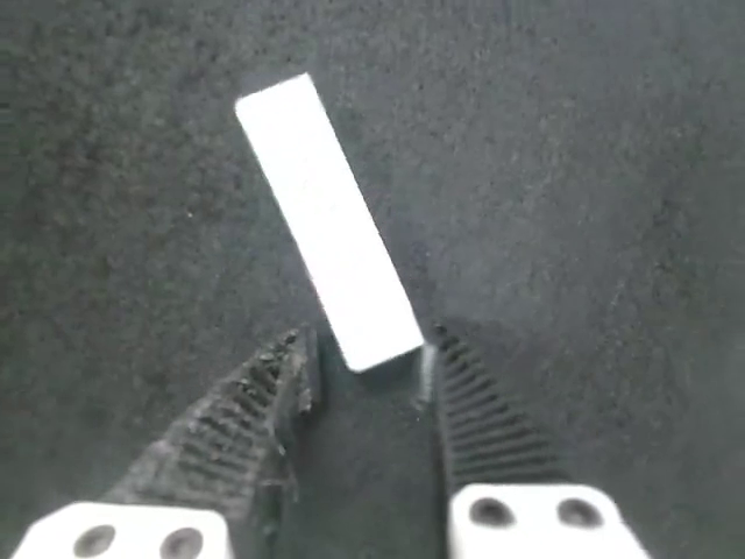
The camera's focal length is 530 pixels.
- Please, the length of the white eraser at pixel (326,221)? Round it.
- 3in
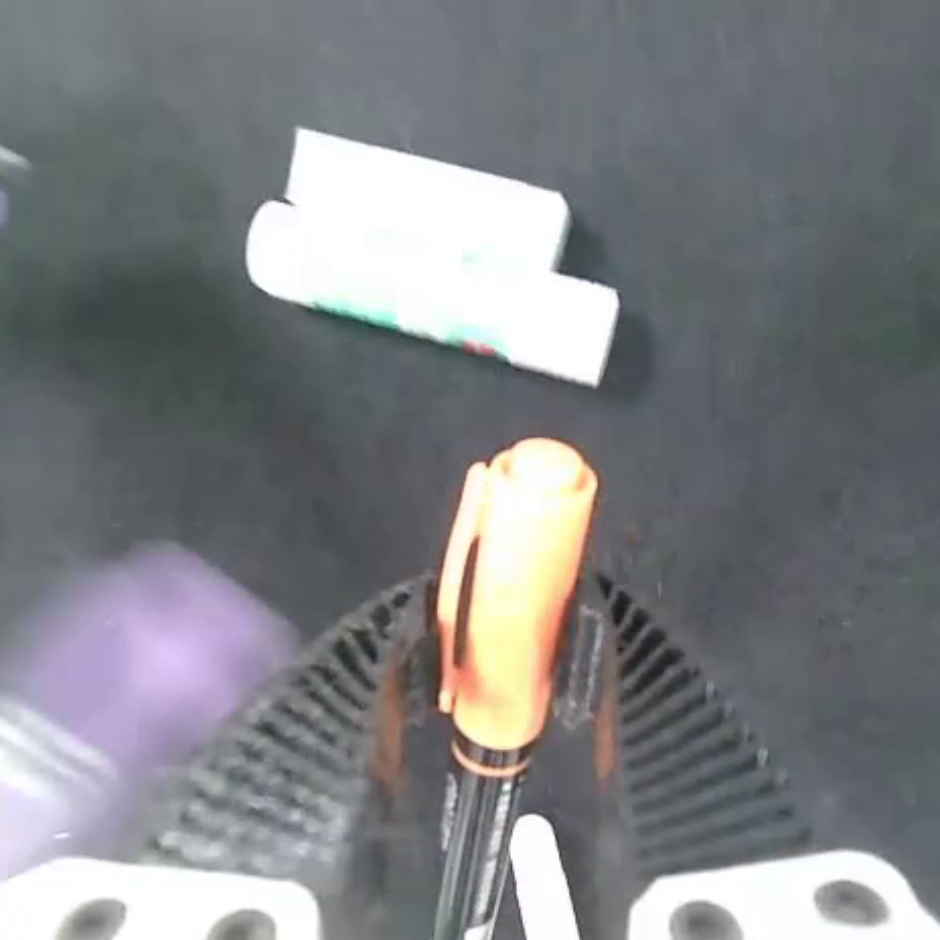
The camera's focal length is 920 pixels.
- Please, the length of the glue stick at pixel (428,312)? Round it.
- 4in
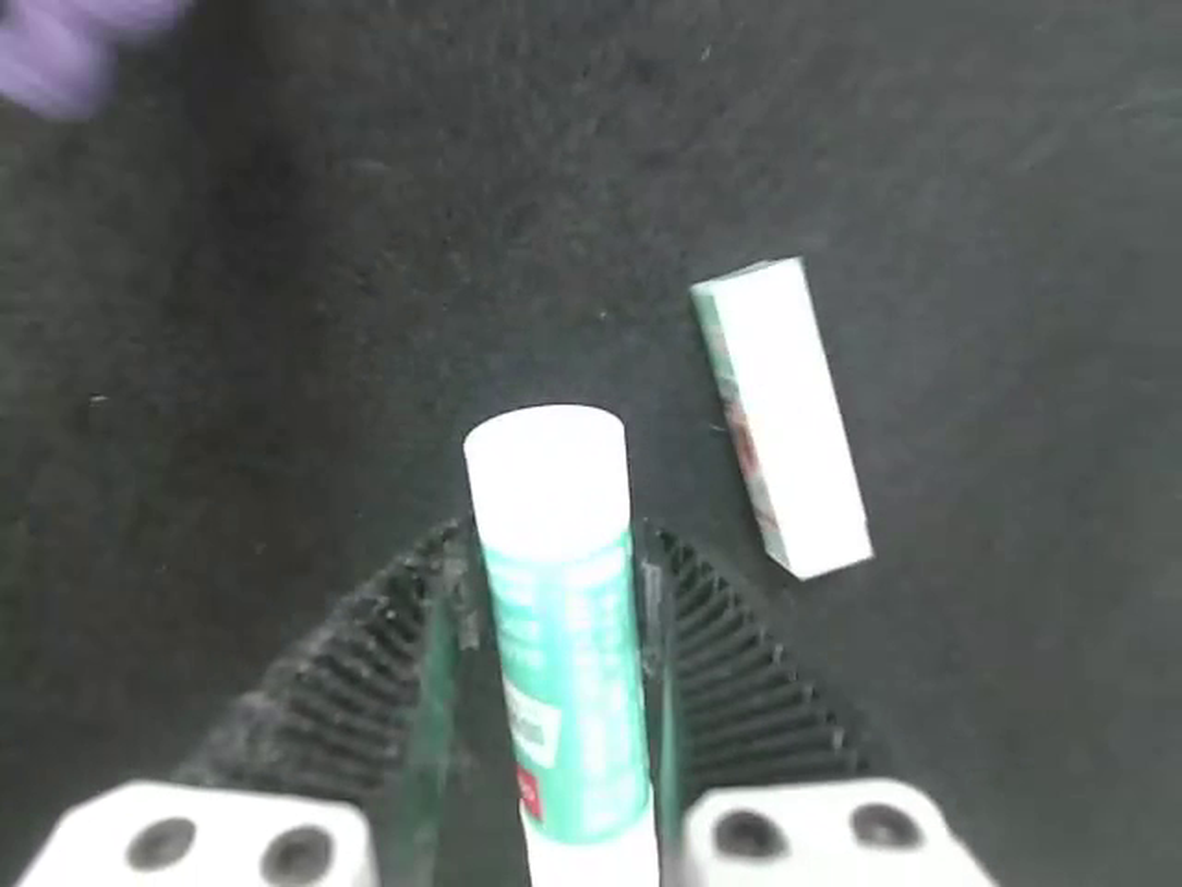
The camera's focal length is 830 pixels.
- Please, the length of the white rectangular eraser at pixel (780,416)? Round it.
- 3in
